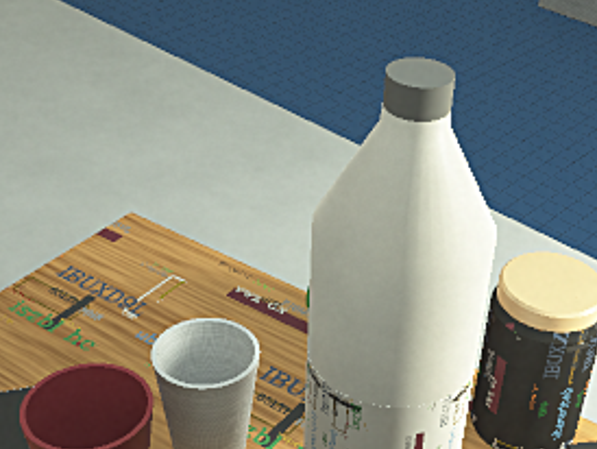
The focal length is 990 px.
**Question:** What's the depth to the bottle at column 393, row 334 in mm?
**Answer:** About 449 mm

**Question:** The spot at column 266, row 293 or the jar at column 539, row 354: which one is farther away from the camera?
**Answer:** The spot at column 266, row 293

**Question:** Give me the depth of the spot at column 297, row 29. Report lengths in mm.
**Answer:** About 2868 mm

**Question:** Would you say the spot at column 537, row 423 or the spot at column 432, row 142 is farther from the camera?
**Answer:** The spot at column 537, row 423

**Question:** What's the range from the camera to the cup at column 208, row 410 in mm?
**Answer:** About 595 mm

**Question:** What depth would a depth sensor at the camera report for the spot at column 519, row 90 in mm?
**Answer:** About 2593 mm

